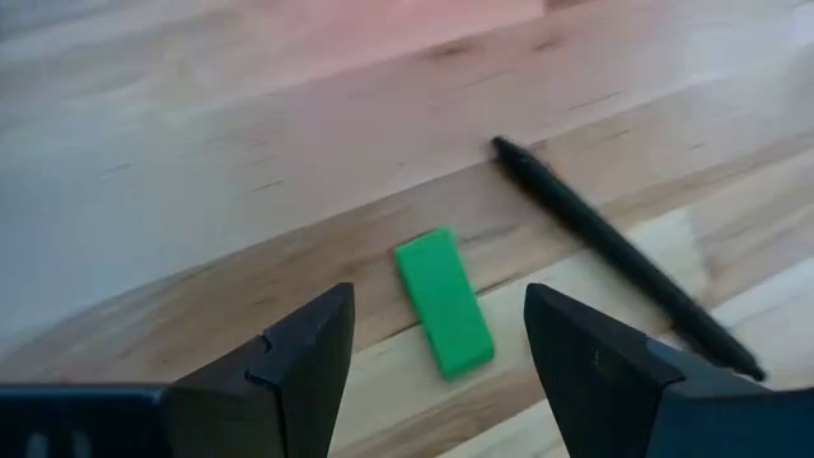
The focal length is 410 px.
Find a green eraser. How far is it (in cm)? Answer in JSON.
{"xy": [444, 303], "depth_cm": 13.7}
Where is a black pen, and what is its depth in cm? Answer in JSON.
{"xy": [623, 256], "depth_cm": 15.2}
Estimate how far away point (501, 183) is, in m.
0.15
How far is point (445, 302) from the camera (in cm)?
13.7
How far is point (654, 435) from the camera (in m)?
0.06
